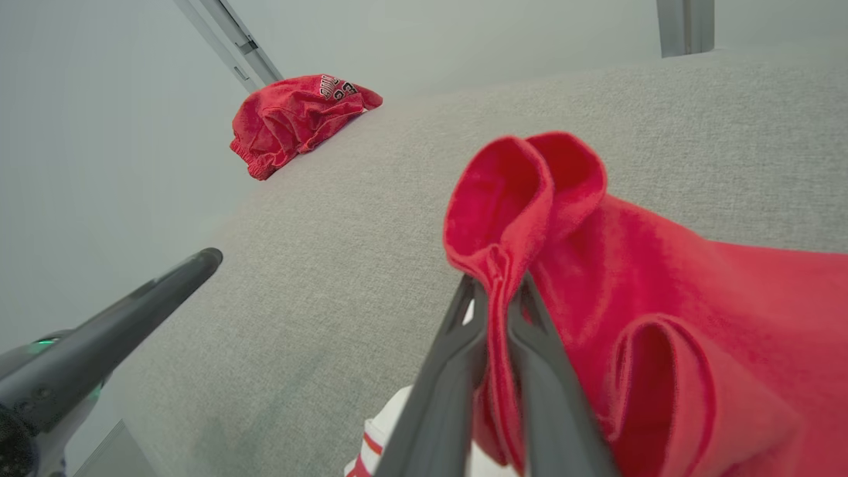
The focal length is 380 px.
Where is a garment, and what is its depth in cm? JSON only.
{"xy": [293, 114], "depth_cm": 52.7}
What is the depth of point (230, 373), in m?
0.288
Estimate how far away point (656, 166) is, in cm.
23.4
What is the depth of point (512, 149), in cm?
11.1
